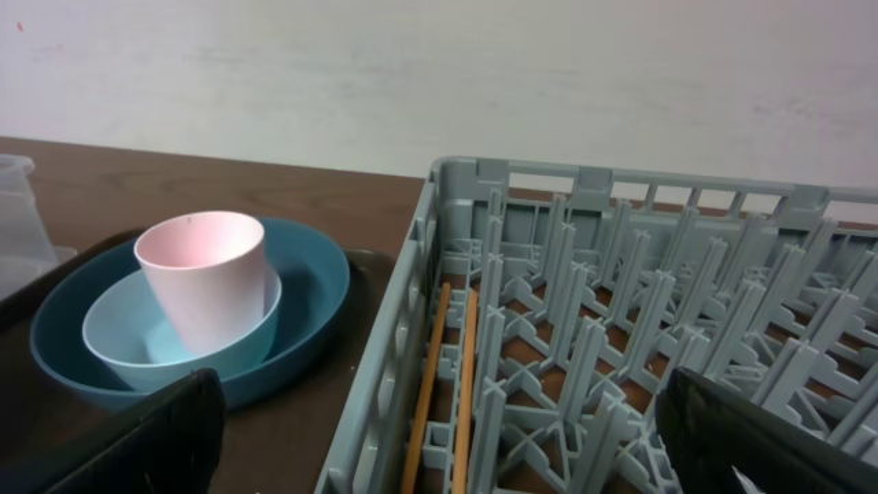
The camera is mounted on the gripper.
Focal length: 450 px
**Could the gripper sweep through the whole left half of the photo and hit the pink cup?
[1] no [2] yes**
[2]

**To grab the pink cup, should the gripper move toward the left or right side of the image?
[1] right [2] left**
[2]

